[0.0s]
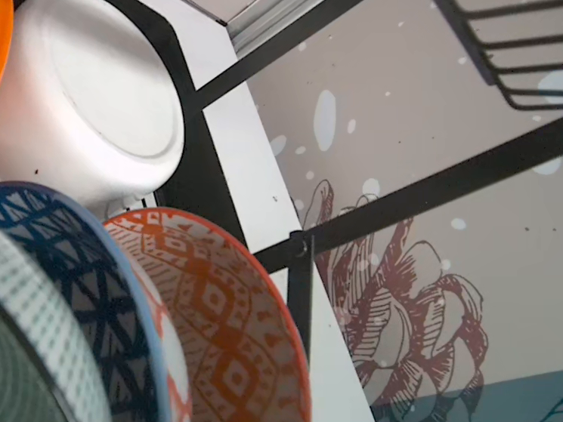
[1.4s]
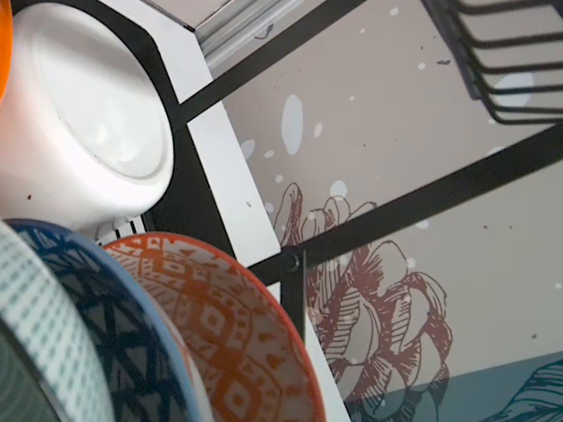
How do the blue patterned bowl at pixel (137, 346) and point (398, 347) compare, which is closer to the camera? the blue patterned bowl at pixel (137, 346)
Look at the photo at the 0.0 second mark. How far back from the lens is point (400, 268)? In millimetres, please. 584 mm
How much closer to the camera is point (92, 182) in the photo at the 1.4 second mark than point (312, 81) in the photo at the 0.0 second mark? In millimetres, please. 446 mm
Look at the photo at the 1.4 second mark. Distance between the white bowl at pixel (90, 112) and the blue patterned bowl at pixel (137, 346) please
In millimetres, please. 120 mm
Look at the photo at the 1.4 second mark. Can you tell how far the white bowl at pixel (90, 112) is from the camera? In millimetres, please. 202 mm
